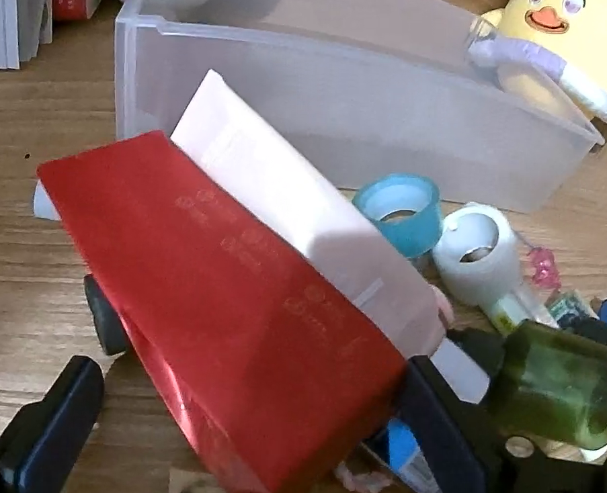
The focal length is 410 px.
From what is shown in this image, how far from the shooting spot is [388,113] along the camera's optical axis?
0.548ft

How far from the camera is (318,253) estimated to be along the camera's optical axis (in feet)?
0.437

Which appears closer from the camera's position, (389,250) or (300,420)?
(300,420)

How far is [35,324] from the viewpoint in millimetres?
119

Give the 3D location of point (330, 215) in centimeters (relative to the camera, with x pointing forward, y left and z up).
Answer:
(13.4, -0.9, 1.0)

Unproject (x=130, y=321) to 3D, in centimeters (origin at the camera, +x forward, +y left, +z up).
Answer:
(9.6, 4.3, -1.9)

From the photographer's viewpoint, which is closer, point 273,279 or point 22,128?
point 273,279

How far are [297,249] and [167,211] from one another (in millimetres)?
43

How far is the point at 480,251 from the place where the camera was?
16.8 centimetres

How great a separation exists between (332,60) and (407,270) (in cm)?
7.9

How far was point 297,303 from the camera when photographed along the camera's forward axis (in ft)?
0.364

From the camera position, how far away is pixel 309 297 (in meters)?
0.113

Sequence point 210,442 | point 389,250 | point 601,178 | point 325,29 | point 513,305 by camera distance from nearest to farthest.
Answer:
point 210,442 → point 389,250 → point 513,305 → point 325,29 → point 601,178

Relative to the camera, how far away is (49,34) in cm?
22.3

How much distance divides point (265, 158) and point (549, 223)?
220 mm

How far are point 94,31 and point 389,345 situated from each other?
29.5 centimetres

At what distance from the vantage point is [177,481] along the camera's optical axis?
91 mm

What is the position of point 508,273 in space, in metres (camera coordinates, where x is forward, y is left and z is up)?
(0.166, -0.090, -0.011)

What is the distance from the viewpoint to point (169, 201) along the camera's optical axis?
0.419 feet

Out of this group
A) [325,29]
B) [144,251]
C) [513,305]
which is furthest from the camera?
[325,29]

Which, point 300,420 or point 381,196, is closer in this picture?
point 300,420

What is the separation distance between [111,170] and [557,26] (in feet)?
1.273

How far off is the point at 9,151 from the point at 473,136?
22.7 cm
